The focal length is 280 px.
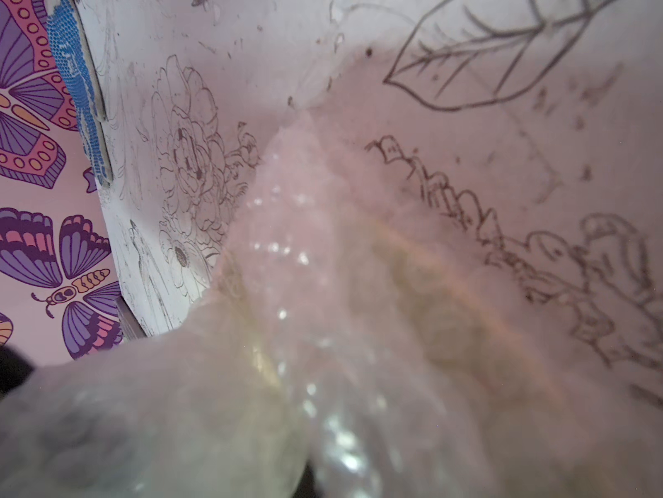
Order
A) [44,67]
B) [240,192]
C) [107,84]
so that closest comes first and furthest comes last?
[240,192]
[107,84]
[44,67]

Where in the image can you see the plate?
(420, 303)

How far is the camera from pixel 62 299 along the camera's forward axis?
511 millimetres

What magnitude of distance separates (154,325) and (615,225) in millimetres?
428

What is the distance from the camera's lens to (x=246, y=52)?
11.2 centimetres

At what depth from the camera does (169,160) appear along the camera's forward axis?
199 millimetres

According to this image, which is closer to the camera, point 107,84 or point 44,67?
point 107,84

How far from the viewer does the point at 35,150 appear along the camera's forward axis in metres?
0.434

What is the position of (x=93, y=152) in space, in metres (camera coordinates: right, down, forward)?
(-0.294, -0.112, 0.356)

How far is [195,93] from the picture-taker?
5.91 inches

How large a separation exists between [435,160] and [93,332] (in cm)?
70.9

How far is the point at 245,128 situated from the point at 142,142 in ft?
0.522

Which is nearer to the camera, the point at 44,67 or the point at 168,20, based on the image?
the point at 168,20

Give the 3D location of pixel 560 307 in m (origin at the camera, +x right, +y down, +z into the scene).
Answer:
(0.048, 0.011, 0.057)

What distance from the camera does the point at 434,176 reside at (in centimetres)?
7.0

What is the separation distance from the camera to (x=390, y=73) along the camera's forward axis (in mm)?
72

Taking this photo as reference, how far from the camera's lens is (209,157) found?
6.11 inches

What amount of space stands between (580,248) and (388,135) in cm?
5.0
